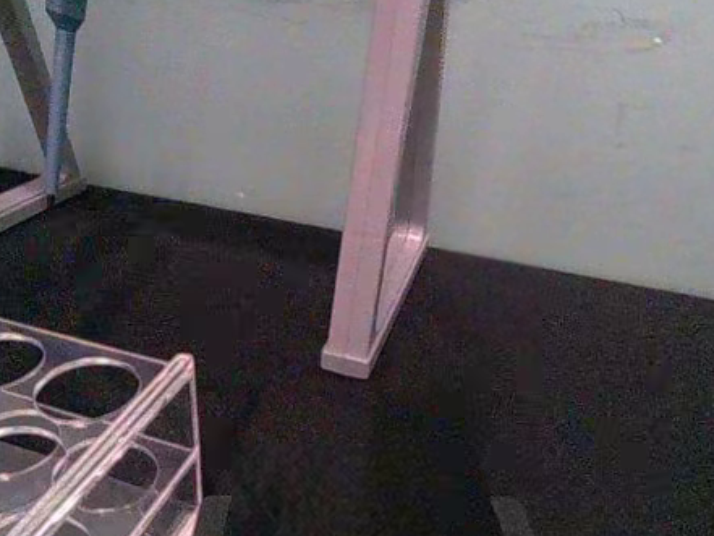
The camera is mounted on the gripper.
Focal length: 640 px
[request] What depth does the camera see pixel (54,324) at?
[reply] Approx. 13.2 inches.
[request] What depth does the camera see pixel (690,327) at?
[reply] Approx. 15.5 inches.
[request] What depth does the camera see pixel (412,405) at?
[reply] Approx. 11.9 inches.
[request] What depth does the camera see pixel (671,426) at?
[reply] Approx. 12.0 inches.
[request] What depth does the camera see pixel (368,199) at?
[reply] Approx. 11.8 inches.
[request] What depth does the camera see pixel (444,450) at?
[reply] Approx. 10.9 inches.
